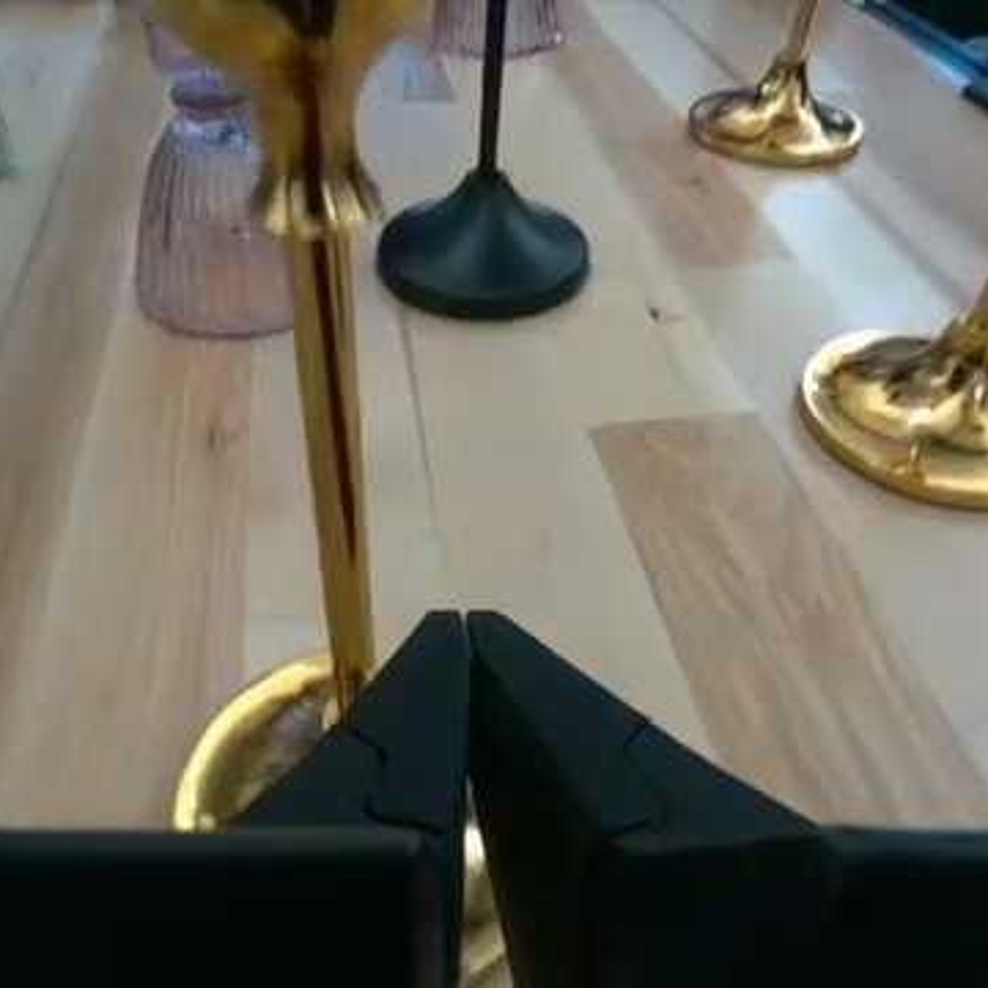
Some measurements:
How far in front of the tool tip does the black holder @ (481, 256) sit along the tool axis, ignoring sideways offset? 193 millimetres.
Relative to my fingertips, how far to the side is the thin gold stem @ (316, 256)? Left by 17 millimetres.
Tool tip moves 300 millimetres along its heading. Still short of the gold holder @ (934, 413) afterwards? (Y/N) N.
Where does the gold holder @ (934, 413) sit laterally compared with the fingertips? Right by 126 millimetres.
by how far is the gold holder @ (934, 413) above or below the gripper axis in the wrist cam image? Up by 1 millimetre.
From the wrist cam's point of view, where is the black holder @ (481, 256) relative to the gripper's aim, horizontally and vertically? Right by 19 millimetres and up by 33 millimetres.
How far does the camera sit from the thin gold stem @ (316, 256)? 82 millimetres.
